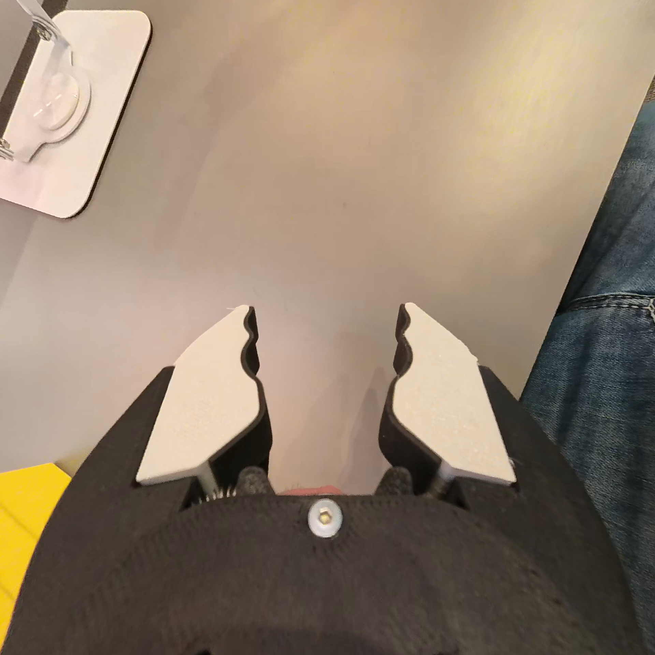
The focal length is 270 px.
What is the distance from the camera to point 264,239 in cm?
21.9

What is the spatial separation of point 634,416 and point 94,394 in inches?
15.43

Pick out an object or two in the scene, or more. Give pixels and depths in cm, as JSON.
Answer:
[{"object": "bare grey table", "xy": [319, 177], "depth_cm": 21.2}, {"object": "yellow bin", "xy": [25, 514], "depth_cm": 18.9}]

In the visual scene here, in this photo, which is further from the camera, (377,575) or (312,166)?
(312,166)

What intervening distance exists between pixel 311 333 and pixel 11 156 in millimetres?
380

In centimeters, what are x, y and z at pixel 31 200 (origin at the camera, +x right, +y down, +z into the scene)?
(-31.5, -13.5, 29.3)

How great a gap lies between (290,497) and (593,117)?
26.0 centimetres

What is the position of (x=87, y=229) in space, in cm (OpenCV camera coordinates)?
(-23.7, -9.7, 27.2)

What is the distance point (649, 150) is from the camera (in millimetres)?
207

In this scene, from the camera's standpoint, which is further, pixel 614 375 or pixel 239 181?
pixel 239 181

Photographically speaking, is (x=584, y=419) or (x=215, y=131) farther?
(x=215, y=131)

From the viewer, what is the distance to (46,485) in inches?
8.64

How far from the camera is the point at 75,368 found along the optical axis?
255 millimetres

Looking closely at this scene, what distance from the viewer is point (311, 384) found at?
196 millimetres

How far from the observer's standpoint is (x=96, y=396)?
24.5cm

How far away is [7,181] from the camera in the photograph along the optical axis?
0.307 metres

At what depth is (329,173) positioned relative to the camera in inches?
8.28

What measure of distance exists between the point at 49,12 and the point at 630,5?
57.3cm
